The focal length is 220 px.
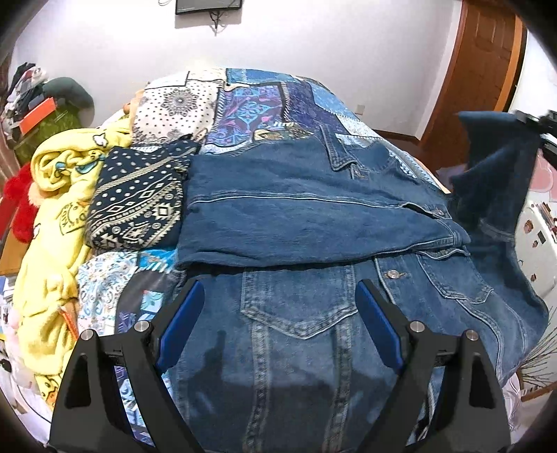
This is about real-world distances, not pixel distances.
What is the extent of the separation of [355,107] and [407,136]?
78.6 cm

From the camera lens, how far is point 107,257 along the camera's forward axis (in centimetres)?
24.4

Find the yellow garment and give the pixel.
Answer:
[58,195]

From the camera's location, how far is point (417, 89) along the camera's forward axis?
4.600ft

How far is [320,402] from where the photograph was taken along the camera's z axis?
0.117m

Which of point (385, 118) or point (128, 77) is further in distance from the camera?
point (385, 118)

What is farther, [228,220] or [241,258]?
[228,220]

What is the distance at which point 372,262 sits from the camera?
9.07 inches

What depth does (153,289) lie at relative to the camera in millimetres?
230

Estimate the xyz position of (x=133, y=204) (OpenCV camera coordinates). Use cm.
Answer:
(-22.8, -3.3, 28.1)

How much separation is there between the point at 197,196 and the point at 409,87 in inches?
82.78

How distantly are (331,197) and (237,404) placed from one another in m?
0.271

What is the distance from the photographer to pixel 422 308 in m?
0.167

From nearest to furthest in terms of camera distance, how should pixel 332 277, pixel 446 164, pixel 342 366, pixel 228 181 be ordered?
pixel 342 366 → pixel 332 277 → pixel 228 181 → pixel 446 164

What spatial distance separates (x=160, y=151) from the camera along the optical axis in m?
0.394

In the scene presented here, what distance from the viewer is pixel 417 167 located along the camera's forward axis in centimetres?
43.0

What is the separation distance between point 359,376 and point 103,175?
1.511 feet

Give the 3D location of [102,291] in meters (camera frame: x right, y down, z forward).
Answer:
(-0.244, 0.091, 0.214)
